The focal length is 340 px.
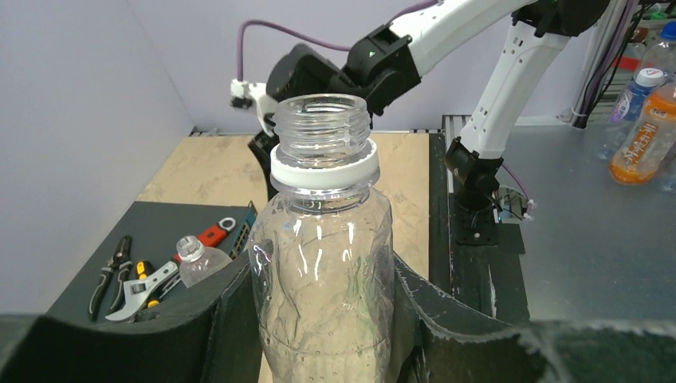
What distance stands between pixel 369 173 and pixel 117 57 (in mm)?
912

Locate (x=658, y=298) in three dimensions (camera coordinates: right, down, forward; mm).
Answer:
(469, 157, 505)

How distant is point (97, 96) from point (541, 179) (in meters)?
0.952

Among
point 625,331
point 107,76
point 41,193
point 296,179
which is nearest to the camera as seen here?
point 625,331

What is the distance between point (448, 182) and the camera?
73.4 centimetres

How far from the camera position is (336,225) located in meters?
0.095

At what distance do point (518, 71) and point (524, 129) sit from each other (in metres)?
0.383

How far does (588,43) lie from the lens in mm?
699

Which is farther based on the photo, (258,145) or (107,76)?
(107,76)

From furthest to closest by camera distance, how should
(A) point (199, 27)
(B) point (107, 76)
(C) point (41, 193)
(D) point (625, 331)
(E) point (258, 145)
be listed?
(A) point (199, 27), (B) point (107, 76), (C) point (41, 193), (E) point (258, 145), (D) point (625, 331)

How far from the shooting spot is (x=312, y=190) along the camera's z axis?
0.299 ft

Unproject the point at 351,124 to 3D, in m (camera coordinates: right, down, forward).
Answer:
(0.002, -0.017, 0.087)

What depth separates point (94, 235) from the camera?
2.409 feet

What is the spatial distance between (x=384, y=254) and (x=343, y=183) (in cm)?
2.6

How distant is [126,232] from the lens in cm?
70.1

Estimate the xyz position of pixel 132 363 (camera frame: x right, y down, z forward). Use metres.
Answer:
(-0.030, 0.024, 0.048)

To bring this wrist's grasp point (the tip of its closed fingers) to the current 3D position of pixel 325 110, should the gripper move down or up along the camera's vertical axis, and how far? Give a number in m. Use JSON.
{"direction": "up", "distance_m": 0.044}

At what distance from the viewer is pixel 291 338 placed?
0.318ft

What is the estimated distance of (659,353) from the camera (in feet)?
0.104

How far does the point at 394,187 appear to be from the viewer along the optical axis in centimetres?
74.7

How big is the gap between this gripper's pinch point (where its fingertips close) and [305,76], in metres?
0.274

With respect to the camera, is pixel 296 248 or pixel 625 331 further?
pixel 296 248

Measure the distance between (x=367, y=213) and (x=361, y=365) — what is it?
44 millimetres

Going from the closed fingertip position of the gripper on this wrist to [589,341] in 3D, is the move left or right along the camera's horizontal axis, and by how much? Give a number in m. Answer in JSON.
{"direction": "right", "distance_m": 0.031}

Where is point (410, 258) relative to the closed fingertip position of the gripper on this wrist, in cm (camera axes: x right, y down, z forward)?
(13.1, 9.4, 47.0)

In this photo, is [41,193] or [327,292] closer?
[327,292]

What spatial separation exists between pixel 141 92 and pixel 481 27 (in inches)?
31.58
